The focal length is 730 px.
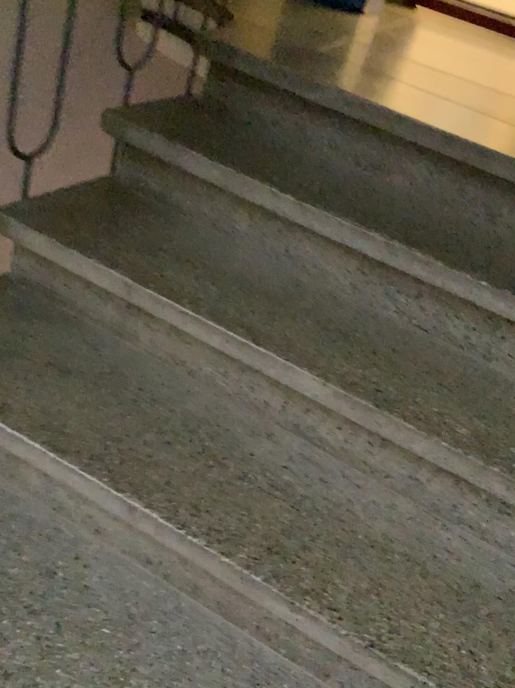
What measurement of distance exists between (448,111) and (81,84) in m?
1.15

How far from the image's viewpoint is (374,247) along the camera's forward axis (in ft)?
4.72

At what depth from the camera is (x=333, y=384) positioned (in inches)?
48.3

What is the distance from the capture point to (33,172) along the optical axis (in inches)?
90.8

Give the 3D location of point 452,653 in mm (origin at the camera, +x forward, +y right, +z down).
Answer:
(1025, 274, 434)

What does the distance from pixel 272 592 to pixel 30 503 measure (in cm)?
46

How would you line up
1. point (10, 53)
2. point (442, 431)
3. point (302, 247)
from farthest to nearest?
point (10, 53) > point (302, 247) > point (442, 431)

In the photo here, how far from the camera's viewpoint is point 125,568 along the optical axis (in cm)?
118

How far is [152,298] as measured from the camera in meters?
1.31

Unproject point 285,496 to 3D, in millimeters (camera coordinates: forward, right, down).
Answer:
(1195, 46, 251)

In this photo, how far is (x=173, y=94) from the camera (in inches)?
87.8

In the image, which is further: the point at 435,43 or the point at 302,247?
the point at 435,43

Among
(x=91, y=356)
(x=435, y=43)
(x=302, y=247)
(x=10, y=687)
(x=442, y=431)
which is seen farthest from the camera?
(x=435, y=43)

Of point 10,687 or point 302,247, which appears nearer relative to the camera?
point 10,687

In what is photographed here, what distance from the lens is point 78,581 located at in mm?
1135

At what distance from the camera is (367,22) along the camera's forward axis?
293cm

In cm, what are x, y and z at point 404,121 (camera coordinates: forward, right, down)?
(160, 32, -49)

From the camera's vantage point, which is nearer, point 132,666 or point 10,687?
point 10,687

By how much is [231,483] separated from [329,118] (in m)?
0.96

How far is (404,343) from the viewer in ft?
4.62

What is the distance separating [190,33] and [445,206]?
78 centimetres

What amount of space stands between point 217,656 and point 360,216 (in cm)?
87

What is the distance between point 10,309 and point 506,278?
3.24 feet
